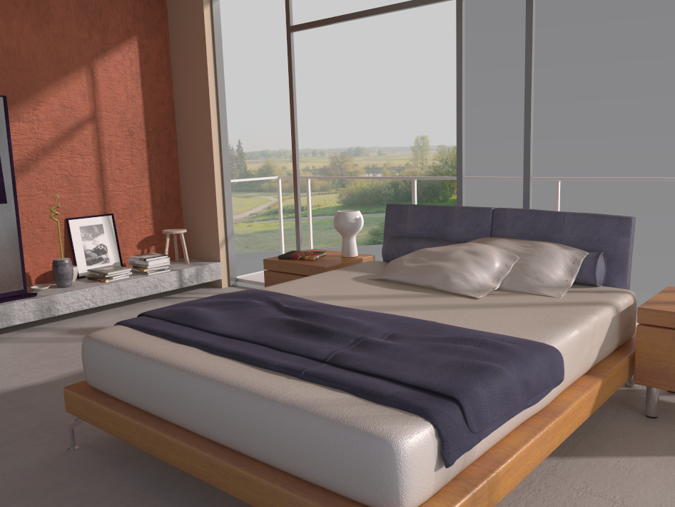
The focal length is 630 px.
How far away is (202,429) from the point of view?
2.33 meters

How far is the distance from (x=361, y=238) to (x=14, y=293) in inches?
763

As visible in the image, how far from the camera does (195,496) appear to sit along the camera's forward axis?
2552 mm

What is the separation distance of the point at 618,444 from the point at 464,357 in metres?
1.10

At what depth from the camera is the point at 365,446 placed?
71.7 inches

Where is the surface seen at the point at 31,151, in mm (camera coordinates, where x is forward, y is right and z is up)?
(5475, -2638, 883)

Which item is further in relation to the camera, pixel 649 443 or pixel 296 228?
pixel 296 228

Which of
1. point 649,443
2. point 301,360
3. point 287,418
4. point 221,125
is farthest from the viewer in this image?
point 221,125

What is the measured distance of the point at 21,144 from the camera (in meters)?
5.40

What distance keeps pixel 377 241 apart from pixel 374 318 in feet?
70.0

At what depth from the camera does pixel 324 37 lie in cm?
2267

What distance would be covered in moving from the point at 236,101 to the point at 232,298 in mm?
20168

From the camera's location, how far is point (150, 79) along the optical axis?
6283 mm

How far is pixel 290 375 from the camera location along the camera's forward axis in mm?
2266

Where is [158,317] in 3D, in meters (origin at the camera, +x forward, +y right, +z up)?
(3.07, -0.87, -0.31)

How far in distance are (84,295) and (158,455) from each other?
10.5ft

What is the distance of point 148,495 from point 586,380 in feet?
6.36

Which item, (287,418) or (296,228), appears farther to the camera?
(296,228)

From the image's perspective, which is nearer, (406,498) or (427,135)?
(406,498)

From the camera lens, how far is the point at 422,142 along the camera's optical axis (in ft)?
78.3

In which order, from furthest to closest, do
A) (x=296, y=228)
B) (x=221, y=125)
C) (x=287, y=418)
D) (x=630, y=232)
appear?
1. (x=221, y=125)
2. (x=296, y=228)
3. (x=630, y=232)
4. (x=287, y=418)

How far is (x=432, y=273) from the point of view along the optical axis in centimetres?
354

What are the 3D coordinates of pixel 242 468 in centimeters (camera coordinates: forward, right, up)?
(215, -32, -73)
